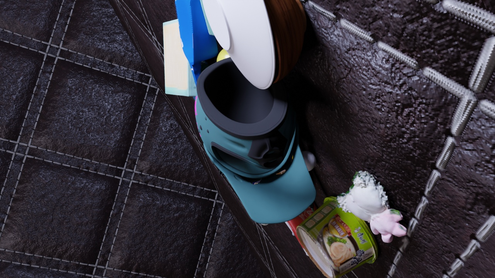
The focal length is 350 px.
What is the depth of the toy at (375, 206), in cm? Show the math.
Endpoints: (350, 187), (407, 231)
True size ≈ 10.9 cm
Size in the image = √((407 - 350)² + (231 - 187)²) = 72 px
Distance = focal length · true size / size in the image = 350 · 10.9 / 72 = 53.0 cm
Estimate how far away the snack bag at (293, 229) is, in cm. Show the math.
Endpoints: (286, 221), (308, 255)
True size ≈ 9.6 cm
Size in the image = √((308 - 286)² + (255 - 221)²) = 40 px
Distance = focal length · true size / size in the image = 350 · 9.6 / 40 = 84.0 cm
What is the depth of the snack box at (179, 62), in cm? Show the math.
Endpoints: (177, 19), (179, 95)
True size ≈ 20.0 cm
Size in the image = √((179 - 177)² + (95 - 19)²) = 76 px
Distance = focal length · true size / size in the image = 350 · 20.0 / 76 = 92.1 cm
